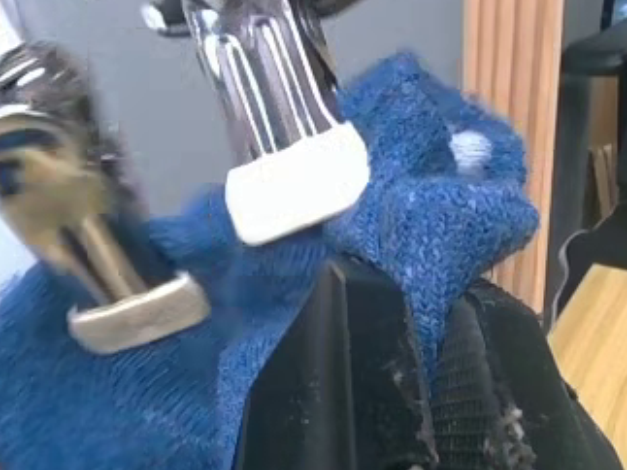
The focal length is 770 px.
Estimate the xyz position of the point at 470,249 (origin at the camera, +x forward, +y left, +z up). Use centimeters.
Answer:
(8.2, -1.7, -0.2)

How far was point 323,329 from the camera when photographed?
0.074 meters

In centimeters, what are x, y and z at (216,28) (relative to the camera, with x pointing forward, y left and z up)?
(11.3, 1.4, 3.0)

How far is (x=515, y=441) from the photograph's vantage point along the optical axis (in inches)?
2.52

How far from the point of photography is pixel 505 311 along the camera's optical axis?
0.263ft

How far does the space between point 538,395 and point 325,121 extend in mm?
55

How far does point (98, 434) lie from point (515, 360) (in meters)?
0.081

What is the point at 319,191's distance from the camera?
10.6cm

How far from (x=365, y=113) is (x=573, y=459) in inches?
2.40

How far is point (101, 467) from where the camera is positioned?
126mm

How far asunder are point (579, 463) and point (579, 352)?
37.6 centimetres

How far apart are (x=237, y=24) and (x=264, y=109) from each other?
1.3 centimetres

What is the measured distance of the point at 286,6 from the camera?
0.112m

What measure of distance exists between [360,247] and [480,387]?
2.7 centimetres

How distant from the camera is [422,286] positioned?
8.1 centimetres

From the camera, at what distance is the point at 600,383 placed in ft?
1.267

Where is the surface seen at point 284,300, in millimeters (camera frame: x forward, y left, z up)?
(114, 4, -10)

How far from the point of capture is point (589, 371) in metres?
0.399
